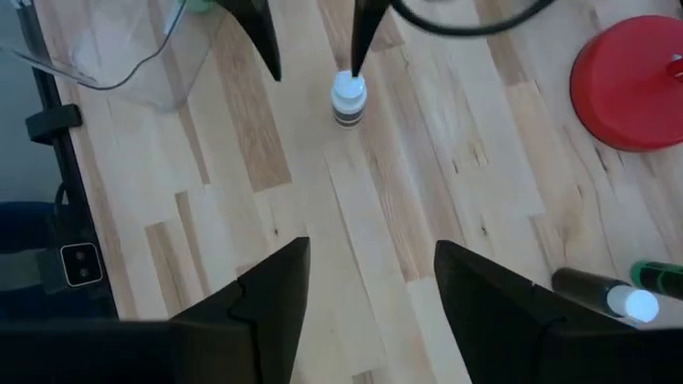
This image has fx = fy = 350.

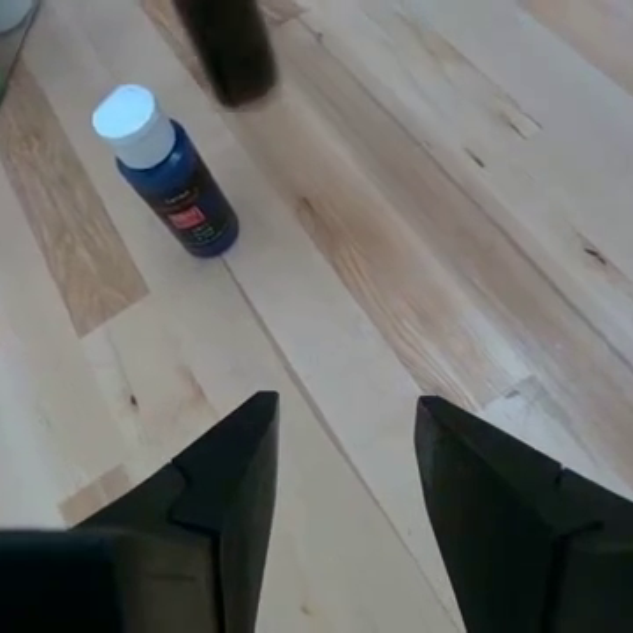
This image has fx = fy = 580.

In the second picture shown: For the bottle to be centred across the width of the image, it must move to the right.
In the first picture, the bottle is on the right.
